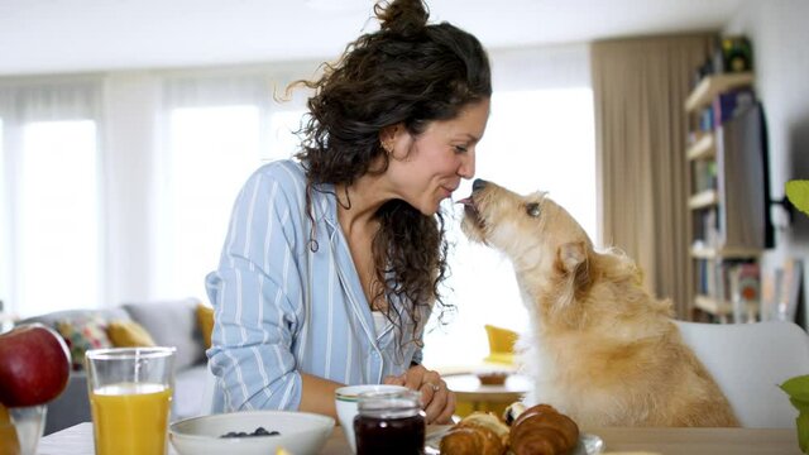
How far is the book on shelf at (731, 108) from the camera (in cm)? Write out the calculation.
Endpoints: (713, 114), (753, 89)
Real size ~ 28.8 cm
Apparent size = sqrt((753 - 713)**2 + (114 - 89)**2) = 47 px
Focal length ~ 880 px
Depth = focal length * real size / apparent size = 880 * 28.8 / 47 = 539.2 cm
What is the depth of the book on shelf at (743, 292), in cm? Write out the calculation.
Endpoints: (744, 262), (746, 322)
Real size ~ 33.9 cm
Apparent size = sqrt((746 - 744)**2 + (322 - 262)**2) = 60 px
Depth = focal length * real size / apparent size = 880 * 33.9 / 60 = 497.2 cm
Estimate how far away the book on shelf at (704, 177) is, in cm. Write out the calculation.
Endpoints: (704, 160), (704, 190)
Real size ~ 21.8 cm
Apparent size = 190 - 160 = 30 px
Depth = focal length * real size / apparent size = 880 * 21.8 / 30 = 639.5 cm
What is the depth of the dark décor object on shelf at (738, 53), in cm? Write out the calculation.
Endpoints: (736, 35), (736, 72)
Real size ~ 22.7 cm
Apparent size = 72 - 35 = 37 px
Depth = focal length * real size / apparent size = 880 * 22.7 / 37 = 539.9 cm
